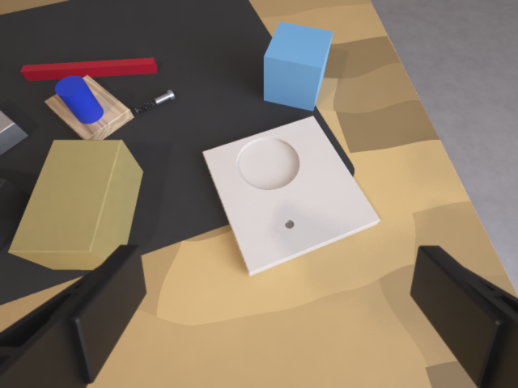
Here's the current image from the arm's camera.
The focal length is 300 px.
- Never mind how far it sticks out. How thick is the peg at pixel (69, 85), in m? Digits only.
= 0.023
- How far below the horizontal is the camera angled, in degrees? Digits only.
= 62
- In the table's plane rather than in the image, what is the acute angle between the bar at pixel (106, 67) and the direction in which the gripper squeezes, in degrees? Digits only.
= 5
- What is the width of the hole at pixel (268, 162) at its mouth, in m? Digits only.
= 0.052
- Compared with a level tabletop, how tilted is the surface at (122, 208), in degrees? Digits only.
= 90
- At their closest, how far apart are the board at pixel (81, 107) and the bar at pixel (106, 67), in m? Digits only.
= 0.010
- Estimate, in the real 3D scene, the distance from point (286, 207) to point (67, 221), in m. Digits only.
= 0.147
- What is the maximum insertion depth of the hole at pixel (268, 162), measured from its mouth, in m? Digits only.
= 0.004
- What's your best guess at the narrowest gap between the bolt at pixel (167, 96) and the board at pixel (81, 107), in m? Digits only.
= 0.005
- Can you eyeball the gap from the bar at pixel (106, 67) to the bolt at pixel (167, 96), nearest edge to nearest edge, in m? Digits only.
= 0.037
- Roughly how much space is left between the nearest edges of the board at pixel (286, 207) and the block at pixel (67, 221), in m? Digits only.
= 0.053
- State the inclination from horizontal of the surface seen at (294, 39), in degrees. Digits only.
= 0
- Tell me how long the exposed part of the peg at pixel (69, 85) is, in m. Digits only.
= 0.033
